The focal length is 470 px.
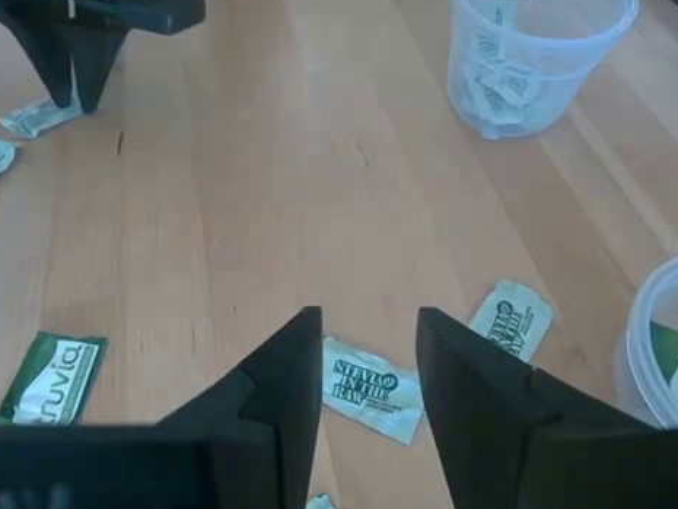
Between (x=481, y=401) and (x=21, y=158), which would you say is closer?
(x=481, y=401)

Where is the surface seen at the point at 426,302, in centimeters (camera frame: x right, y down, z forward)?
(4.9, 2.7, 26.4)

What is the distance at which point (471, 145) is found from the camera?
0.328 m

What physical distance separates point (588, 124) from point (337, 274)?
0.714 ft

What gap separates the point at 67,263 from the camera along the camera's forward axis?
27.8 cm

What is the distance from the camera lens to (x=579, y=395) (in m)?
0.064

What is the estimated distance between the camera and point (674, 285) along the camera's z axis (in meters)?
0.219

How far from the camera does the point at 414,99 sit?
1.159 ft

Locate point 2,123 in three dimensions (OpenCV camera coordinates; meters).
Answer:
(-0.251, -0.098, 0.342)

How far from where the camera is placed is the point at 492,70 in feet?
0.937

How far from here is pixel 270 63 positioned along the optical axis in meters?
0.378

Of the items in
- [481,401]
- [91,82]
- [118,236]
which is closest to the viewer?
[481,401]

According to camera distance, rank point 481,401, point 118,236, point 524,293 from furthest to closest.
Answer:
point 118,236 > point 524,293 > point 481,401

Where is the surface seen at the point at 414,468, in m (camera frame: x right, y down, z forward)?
(0.035, 0.099, 0.219)

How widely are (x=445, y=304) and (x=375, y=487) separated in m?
0.102

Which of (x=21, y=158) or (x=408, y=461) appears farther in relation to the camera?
(x=21, y=158)

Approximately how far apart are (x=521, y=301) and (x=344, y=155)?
148 mm

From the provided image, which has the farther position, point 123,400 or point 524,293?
point 524,293

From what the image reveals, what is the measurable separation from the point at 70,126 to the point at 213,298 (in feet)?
0.622

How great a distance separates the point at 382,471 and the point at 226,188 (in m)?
0.194

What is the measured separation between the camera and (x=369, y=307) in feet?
0.862

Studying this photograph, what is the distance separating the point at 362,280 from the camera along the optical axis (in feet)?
0.890
